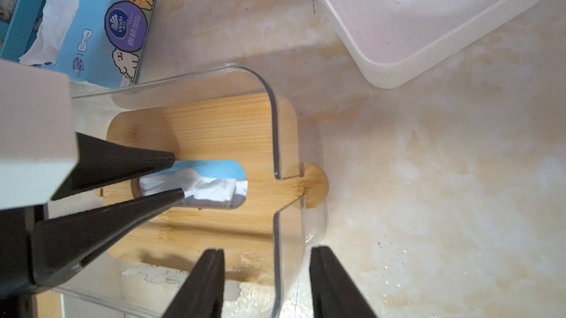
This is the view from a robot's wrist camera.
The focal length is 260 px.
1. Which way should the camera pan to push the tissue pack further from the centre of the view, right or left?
right
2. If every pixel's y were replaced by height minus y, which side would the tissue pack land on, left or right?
left
